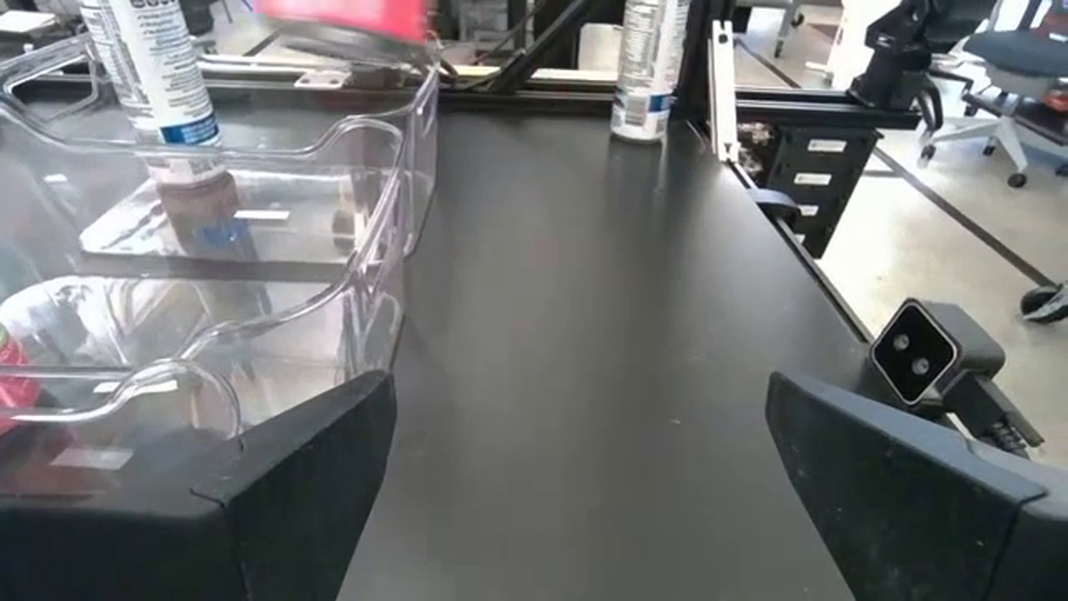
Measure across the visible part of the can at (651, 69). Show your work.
True size ≈ 6.1 cm
Edges: (619, 64), (678, 73)
Size in the image = sqrt((678 - 619)^2 + (73 - 64)^2) = 60 px
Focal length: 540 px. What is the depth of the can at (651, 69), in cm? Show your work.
Distance = focal length * true size / size in the image = 540 * 6.1 / 60 = 54.9 cm
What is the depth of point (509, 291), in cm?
36.2
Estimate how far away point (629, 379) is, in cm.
30.3
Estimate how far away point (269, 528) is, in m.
0.06
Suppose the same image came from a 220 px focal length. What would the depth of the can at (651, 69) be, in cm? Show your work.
Distance = focal length * true size / size in the image = 220 * 6.1 / 60 = 22.4 cm
